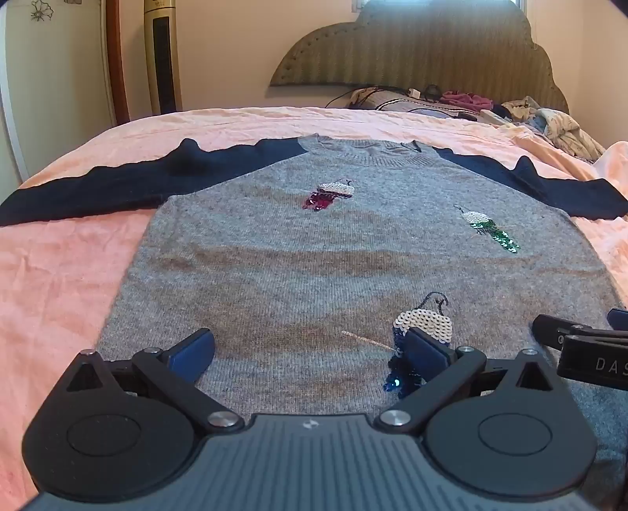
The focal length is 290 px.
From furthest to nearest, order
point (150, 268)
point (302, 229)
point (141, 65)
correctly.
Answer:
1. point (141, 65)
2. point (302, 229)
3. point (150, 268)

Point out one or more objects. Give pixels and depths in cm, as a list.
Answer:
- grey sweater (298, 256): 18.7 cm

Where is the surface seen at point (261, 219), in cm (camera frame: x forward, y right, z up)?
(21.9, -3.7, 3.3)

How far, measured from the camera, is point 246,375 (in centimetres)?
12.5

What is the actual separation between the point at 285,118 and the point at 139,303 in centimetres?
45.0

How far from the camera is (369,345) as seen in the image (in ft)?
0.449

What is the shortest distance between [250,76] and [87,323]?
130.9 centimetres

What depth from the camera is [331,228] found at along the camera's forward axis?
211 mm

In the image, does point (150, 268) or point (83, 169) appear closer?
point (150, 268)

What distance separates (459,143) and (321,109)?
29.4cm

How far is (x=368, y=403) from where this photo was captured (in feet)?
0.372

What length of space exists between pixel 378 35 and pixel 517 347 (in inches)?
56.09

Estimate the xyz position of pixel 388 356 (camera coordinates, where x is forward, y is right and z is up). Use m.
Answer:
(0.132, 0.037, -0.044)

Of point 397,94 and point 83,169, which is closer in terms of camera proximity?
point 83,169

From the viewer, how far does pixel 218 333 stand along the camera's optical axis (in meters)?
0.142

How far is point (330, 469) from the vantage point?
4.3cm

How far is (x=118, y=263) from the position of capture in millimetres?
180

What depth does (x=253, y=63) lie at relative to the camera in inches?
42.17
